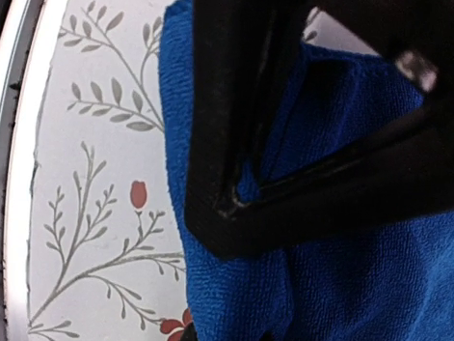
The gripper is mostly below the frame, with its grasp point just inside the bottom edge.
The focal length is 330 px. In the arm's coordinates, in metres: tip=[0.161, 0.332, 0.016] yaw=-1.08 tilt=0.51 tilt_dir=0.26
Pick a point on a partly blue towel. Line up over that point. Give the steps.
Partly blue towel: at (404, 310)
Spot straight below the gripper: (221, 324)
Offset right in the picture: about 0.067 m
Offset up in the picture: about -0.003 m
Picture right, in the arm's axes = (cos(yaw), sin(yaw)) = (cos(-1.08), sin(-1.08)) = (0.471, -0.882)
Picture up, in the arm's axes = (-sin(yaw), cos(yaw)) = (0.882, 0.471)
Move = offset right * picture right + offset up * picture up = 0.067 * (0.471, -0.882) + (-0.003) * (0.882, 0.471) = (0.029, -0.061) m
New position = tip + move = (0.161, 0.332) + (0.029, -0.061) = (0.190, 0.271) m
Distance to move = sqrt(0.029^2 + (-0.061)^2) = 0.068 m
Lined up before the move (within 0.02 m)? 0.068 >= 0.02, so no
